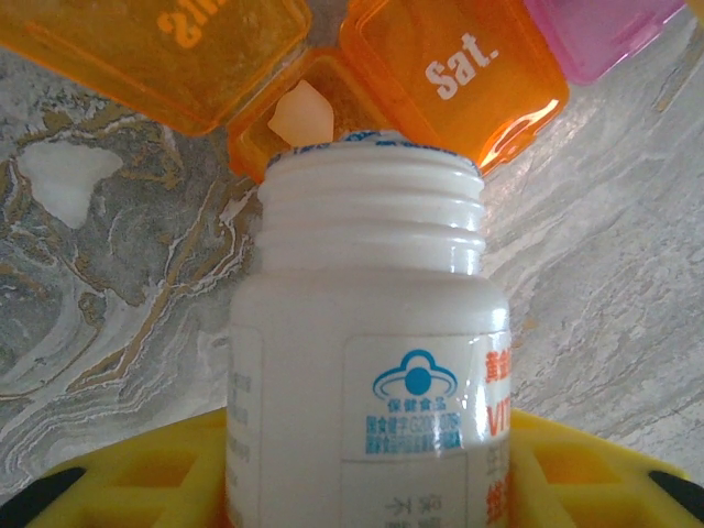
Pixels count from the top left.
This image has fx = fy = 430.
The pill at (299, 113) sits 8.1 centimeters from the camera.
The camera is separated from the containers at (440, 66) by 7.6 centimeters.
Of the bottle at (369, 363) and pixel (664, 34), the one sitting further away is pixel (664, 34).
In camera coordinates, pixel (375, 47) has a depth of 7.4 centimeters.
